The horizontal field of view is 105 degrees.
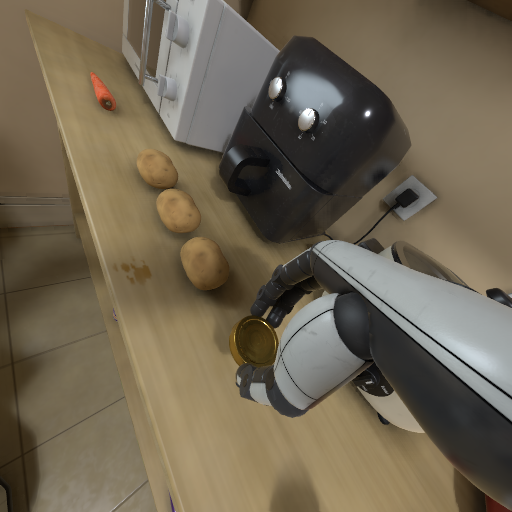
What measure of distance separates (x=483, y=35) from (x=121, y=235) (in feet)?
2.58

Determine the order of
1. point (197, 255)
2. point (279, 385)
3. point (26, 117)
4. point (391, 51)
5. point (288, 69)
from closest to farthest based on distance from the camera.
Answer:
point (279, 385)
point (197, 255)
point (288, 69)
point (391, 51)
point (26, 117)

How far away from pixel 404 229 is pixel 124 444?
1.23 metres

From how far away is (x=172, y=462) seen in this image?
182 mm

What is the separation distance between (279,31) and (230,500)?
1.16 metres

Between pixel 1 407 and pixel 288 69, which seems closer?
pixel 288 69

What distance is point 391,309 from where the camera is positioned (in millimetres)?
77

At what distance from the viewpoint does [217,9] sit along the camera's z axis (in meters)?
0.33

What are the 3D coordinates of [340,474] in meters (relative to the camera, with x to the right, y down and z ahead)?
(0.109, 0.282, 0.250)

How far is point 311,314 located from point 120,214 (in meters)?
0.33

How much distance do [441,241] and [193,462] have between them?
651 mm

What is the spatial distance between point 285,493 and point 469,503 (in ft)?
1.25

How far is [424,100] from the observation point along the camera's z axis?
0.47 meters

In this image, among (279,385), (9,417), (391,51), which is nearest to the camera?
(279,385)

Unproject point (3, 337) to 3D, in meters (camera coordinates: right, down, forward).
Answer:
(-0.966, 0.312, 0.743)

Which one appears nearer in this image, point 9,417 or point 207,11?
point 207,11

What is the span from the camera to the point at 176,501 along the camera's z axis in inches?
6.76

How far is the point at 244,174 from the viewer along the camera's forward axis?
0.43m

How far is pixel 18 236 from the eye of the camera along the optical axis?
0.95 m

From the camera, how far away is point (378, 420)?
0.33 m

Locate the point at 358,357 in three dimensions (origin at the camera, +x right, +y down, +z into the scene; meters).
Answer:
(0.049, 0.049, 0.093)

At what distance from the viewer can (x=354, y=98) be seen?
0.27 metres

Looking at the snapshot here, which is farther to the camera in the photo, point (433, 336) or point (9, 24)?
point (9, 24)
